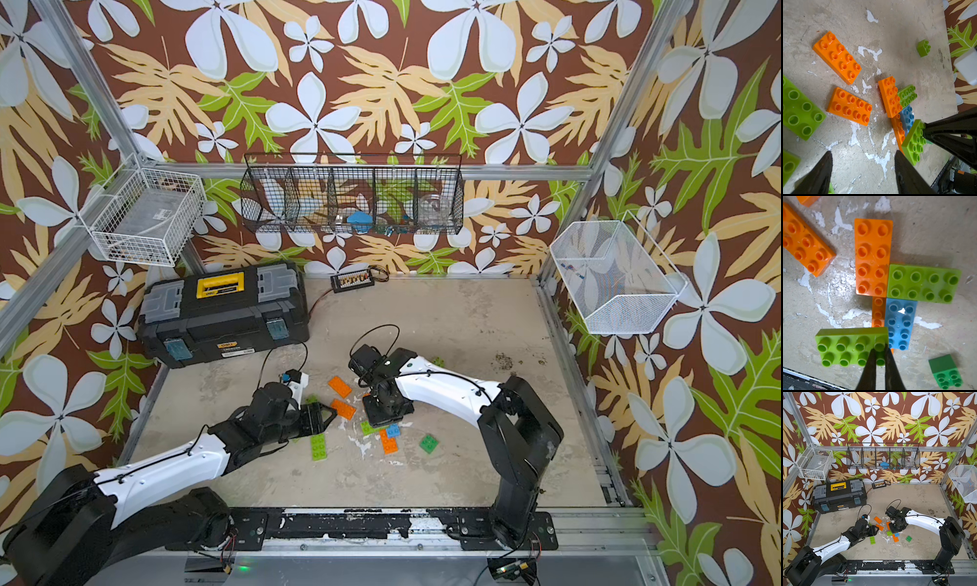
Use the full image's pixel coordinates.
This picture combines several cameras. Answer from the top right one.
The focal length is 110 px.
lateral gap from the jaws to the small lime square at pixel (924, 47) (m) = right by 0.164
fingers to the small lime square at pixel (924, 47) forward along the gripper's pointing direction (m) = 0.261
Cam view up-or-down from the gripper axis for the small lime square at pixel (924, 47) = up
